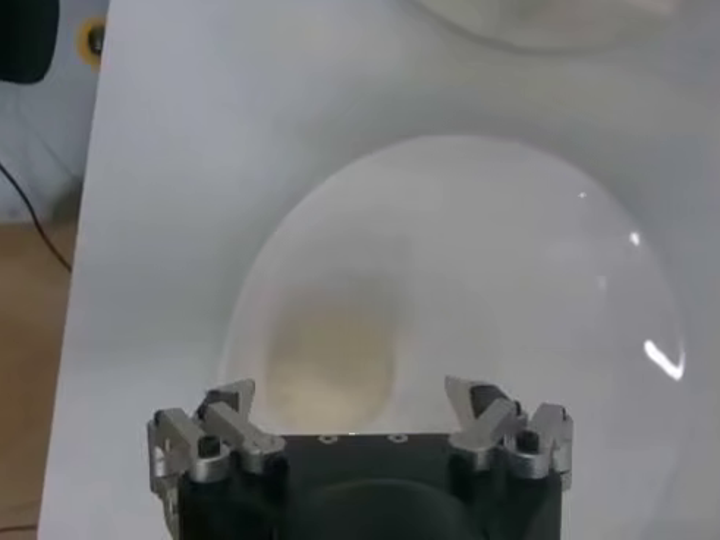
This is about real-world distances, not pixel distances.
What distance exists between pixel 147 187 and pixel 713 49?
0.421 metres

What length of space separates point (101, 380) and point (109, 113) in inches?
6.42

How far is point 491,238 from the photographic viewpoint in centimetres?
32.5

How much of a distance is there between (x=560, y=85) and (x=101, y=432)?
382 mm

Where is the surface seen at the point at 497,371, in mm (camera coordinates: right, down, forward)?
(92, 69, 330)

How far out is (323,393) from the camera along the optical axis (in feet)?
0.994

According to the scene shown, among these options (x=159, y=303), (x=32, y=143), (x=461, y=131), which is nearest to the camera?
(x=159, y=303)

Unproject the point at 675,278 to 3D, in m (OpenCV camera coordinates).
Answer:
(0.231, 0.006, 0.367)

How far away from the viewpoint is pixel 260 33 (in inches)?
12.09

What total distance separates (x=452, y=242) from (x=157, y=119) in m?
0.202

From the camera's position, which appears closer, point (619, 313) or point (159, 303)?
point (159, 303)

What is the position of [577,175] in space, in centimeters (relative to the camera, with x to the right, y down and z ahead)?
(14.1, -6.1, 32.4)

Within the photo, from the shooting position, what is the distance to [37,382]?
2.974 feet

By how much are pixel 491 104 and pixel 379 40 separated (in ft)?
0.290

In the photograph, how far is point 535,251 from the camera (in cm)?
33.0

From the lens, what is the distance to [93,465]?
0.279 meters

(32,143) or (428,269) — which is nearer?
(428,269)

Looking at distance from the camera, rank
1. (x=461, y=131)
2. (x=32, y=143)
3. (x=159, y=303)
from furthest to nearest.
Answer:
(x=32, y=143) → (x=461, y=131) → (x=159, y=303)

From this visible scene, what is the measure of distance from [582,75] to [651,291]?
0.159 m

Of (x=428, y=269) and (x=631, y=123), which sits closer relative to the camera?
(x=428, y=269)

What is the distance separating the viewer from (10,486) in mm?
887

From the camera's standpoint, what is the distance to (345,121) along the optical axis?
317mm

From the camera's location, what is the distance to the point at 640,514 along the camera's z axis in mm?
332
